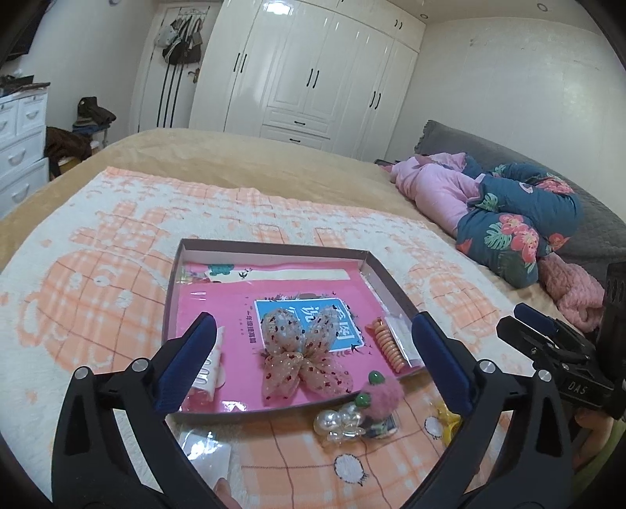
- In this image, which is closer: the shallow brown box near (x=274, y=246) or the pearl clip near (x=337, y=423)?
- The pearl clip is closer to the camera.
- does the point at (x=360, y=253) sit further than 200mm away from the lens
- yes
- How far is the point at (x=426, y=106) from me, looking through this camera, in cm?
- 214.9cm, roughly.
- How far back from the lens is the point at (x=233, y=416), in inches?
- 5.5in from the camera.
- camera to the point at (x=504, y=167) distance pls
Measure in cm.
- Its depth is about 93.7cm.
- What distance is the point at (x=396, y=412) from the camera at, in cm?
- I'd estimate 20.2cm.
